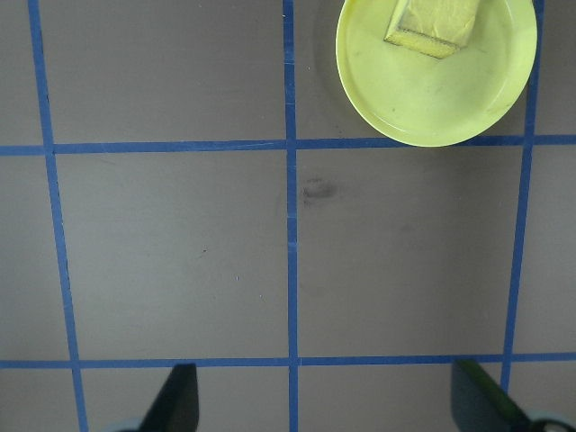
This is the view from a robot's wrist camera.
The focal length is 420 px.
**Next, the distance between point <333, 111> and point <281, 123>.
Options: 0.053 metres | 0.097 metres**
0.053 metres

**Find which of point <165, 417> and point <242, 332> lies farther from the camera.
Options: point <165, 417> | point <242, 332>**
point <242, 332>

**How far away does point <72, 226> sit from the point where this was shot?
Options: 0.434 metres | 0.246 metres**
0.434 metres

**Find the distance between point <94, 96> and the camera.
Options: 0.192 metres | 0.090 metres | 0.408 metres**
0.408 metres

